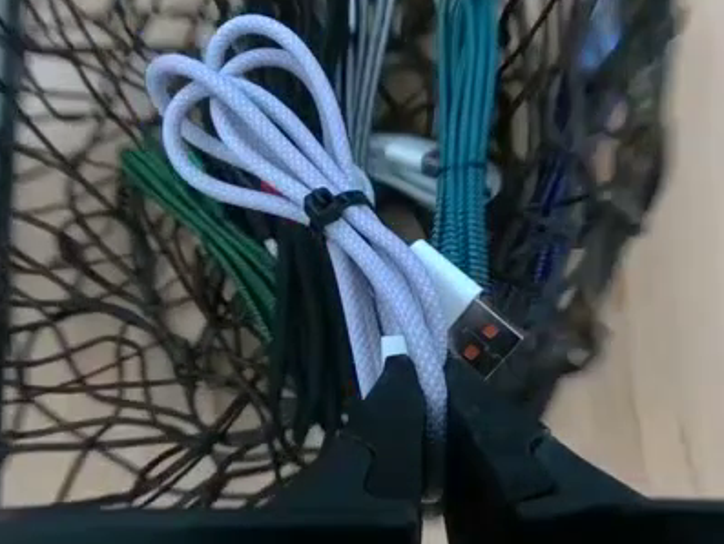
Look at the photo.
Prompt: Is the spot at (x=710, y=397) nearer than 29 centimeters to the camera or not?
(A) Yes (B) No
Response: A

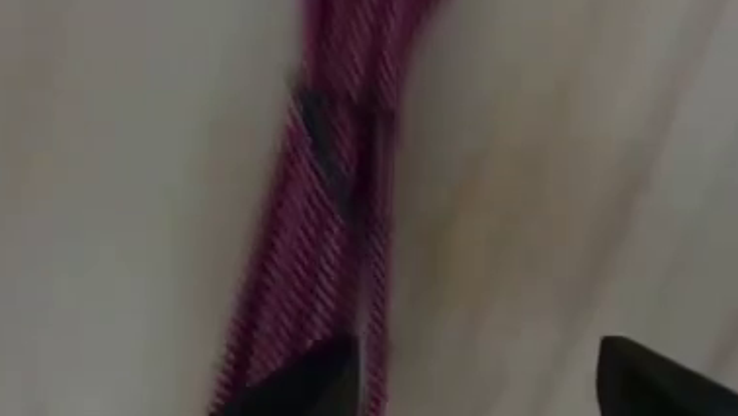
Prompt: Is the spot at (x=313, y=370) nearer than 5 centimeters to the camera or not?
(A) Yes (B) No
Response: B

